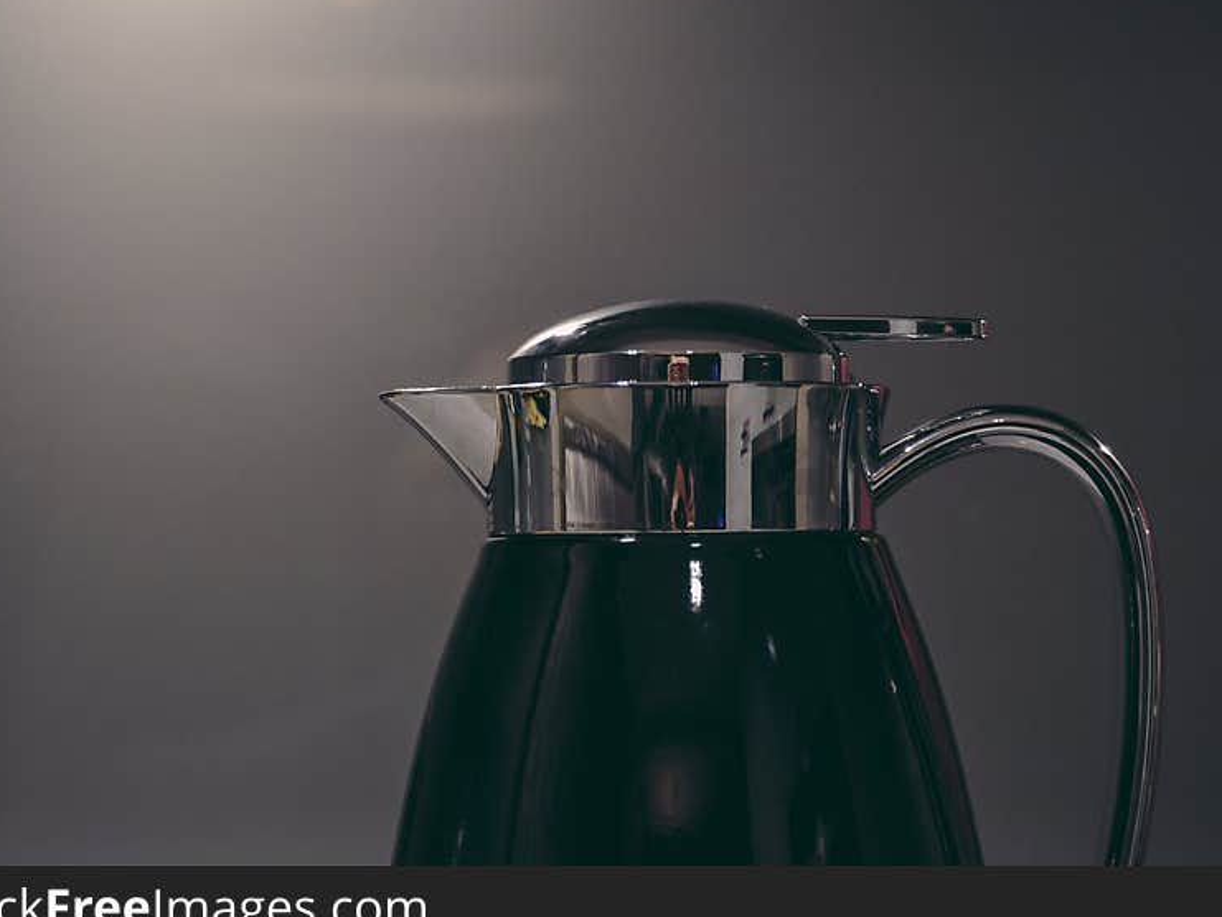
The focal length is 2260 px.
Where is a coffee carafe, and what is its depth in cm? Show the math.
Position in the image: (718, 606)
Opposite edges: (460, 612), (1153, 599)
Size in pixels = sqrt((1153 - 460)^2 + (612 - 599)^2) = 693 px
Actual size ≈ 14.8 cm
Depth = focal length * actual size / size in pixels = 2260 * 14.8 / 693 = 48.3 cm
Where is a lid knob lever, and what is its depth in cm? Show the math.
Position in the image: (896, 327)
Opposite edges: (800, 322), (990, 329)
Size in pixels = sqrt((990 - 800)^2 + (329 - 322)^2) = 190 px
Actual size ≈ 4.7 cm
Depth = focal length * actual size / size in pixels = 2260 * 4.7 / 190 = 55.9 cm
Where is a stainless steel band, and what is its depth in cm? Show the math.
Position in the image: (658, 456)
Opposite edges: (391, 403), (860, 459)
Size in pixels = sqrt((860 - 391)^2 + (459 - 403)^2) = 472 px
Actual size ≈ 10.2 cm
Depth = focal length * actual size / size in pixels = 2260 * 10.2 / 472 = 48.8 cm
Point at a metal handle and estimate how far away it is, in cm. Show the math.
Position in the image: (1130, 556)
Opposite edges: (988, 408), (1140, 860)
Size in pixels = sqrt((1140 - 988)^2 + (860 - 408)^2) = 477 px
Actual size ≈ 10.9 cm
Depth = focal length * actual size / size in pixels = 2260 * 10.9 / 477 = 51.6 cm
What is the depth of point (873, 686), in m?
0.484
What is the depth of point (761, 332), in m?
0.498
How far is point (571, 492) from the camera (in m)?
0.489
